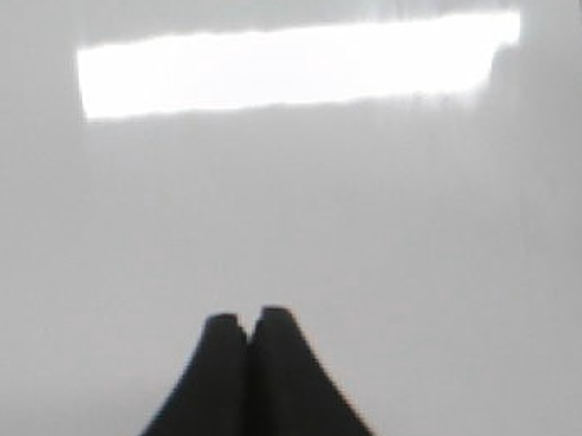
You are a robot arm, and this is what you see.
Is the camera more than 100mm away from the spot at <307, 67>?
yes
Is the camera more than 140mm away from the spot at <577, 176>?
yes
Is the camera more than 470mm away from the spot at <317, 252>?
no
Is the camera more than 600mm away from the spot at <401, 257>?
no
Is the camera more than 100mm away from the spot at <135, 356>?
yes
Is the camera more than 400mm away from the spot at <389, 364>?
no
